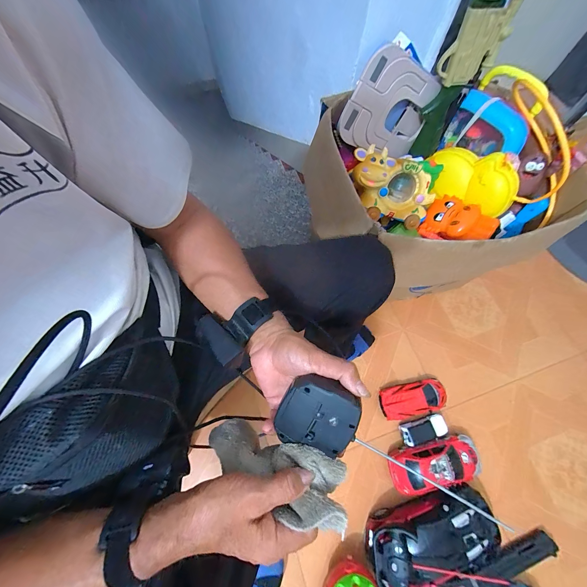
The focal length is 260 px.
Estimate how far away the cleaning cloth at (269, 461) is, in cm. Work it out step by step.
Edge pixels: (211, 431), (342, 539)
Actual span ≈ 18.7 cm
Span in the image = sqrt((342 - 211)^2 + (539 - 431)^2) = 170 px
Distance from the camera = focal length * actual span / span in the image = 260 * 18.7 / 170 = 28.6 cm
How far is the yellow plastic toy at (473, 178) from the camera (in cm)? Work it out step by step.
Edge pixels: (434, 183), (519, 183)
Actual span ≈ 20.9 cm
Span in the image = 519 - 434 = 85 px
Distance from the camera = focal length * actual span / span in the image = 260 * 20.9 / 85 = 63.9 cm
